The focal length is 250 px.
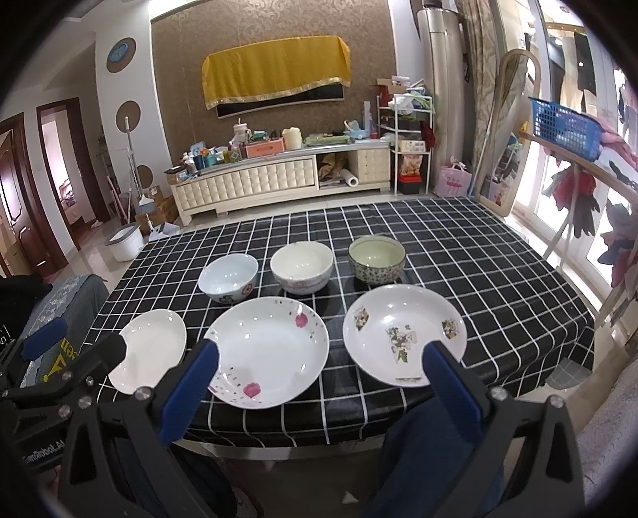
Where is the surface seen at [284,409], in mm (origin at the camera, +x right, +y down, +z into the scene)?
(-45, 174, 267)

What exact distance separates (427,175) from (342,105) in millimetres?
913

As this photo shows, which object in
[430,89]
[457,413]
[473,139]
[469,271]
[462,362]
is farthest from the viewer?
[473,139]

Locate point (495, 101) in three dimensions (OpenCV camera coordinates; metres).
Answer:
(1.432, -1.387, 1.229)

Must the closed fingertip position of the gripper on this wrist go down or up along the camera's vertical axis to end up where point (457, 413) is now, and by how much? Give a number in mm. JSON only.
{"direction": "down", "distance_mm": 18}

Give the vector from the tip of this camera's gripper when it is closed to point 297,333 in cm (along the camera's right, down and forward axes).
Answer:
(-3.5, 5.7, 22.6)

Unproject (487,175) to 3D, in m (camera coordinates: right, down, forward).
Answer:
(1.483, -0.848, 1.661)

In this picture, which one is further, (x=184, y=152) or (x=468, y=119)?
(x=184, y=152)

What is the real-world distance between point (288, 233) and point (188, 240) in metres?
0.318

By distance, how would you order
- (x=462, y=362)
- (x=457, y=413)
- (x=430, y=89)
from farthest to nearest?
1. (x=430, y=89)
2. (x=462, y=362)
3. (x=457, y=413)

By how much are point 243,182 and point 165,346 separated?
1.573m

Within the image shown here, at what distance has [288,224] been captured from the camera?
2.131 ft

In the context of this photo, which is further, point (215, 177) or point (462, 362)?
point (215, 177)

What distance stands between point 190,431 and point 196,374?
28.4cm

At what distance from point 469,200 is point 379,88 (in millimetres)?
1569

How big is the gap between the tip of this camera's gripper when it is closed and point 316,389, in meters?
0.197

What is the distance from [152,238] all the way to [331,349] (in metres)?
1.773

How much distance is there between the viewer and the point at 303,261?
46.2 cm

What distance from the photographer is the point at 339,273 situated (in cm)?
47.0

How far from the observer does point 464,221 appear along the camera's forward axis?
0.594 meters

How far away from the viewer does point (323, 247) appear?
44.4 cm

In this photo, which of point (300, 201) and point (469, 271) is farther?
point (300, 201)

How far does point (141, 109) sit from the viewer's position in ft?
4.418

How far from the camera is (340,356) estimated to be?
0.326 m

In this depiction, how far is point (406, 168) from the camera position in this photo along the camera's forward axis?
171.3cm

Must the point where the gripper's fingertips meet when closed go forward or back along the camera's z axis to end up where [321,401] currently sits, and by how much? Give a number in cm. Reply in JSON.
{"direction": "forward", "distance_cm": 14.4}

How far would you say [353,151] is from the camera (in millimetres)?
1747
